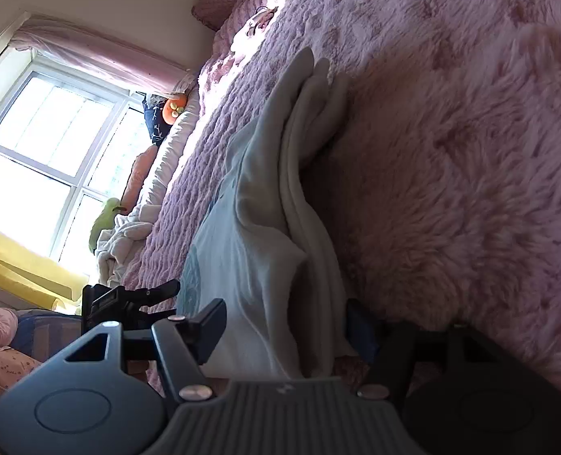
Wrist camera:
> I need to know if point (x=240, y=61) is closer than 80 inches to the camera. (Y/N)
Y
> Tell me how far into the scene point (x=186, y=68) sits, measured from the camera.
69.0 inches
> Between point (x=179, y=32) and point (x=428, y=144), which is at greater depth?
point (x=179, y=32)
